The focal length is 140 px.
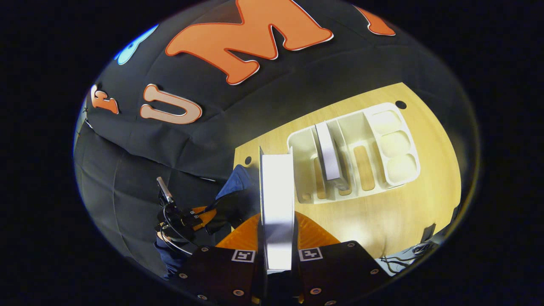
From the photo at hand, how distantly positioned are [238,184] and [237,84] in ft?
1.63

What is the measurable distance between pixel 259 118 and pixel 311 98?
26.7 centimetres

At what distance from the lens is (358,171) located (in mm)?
419

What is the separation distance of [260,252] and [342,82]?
1.885 ft

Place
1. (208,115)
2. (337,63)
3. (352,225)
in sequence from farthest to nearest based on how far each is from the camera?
(208,115), (352,225), (337,63)

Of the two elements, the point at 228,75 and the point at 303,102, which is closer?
the point at 228,75

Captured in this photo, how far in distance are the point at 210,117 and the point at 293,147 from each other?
15.83 inches

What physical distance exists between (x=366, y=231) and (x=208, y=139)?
2.957 ft

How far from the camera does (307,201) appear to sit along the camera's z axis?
420mm

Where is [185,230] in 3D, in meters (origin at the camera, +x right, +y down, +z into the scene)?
(-0.271, 0.258, 0.296)

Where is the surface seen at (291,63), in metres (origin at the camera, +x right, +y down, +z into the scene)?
(0.054, -0.311, 0.316)

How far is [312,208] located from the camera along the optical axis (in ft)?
1.56

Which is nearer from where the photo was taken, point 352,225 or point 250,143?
point 352,225

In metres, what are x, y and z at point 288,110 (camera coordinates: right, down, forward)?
(0.069, -0.238, 0.595)

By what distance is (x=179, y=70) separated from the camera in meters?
0.25

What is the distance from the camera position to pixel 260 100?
494 millimetres

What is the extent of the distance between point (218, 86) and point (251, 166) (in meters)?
0.53

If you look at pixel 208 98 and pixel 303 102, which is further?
pixel 303 102

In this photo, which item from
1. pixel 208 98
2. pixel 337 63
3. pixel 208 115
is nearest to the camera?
pixel 337 63

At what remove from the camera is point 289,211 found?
0.12 metres

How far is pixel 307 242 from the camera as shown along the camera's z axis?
81 mm

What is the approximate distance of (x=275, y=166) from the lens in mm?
129

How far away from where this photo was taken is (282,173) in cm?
12.8
